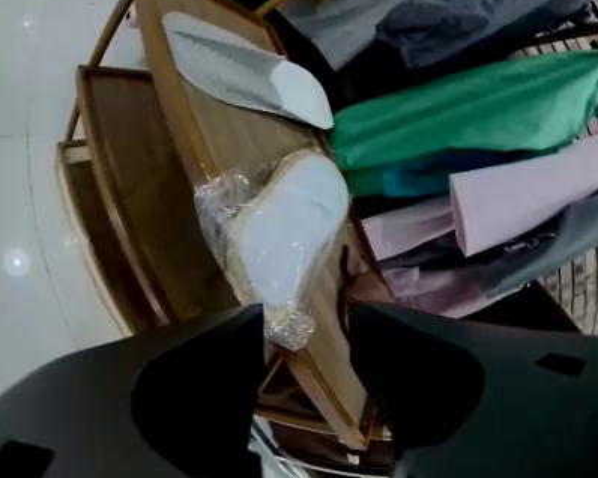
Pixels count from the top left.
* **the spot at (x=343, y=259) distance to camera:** 33.2 centimeters
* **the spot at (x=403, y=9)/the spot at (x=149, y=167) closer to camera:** the spot at (x=403, y=9)
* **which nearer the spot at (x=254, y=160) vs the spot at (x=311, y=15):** the spot at (x=254, y=160)
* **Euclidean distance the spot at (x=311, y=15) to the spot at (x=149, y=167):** 44.7 centimeters
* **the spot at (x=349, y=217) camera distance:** 40.1 centimeters
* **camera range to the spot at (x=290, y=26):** 36.1 centimeters
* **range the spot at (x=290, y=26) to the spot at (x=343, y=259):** 50.4 centimeters
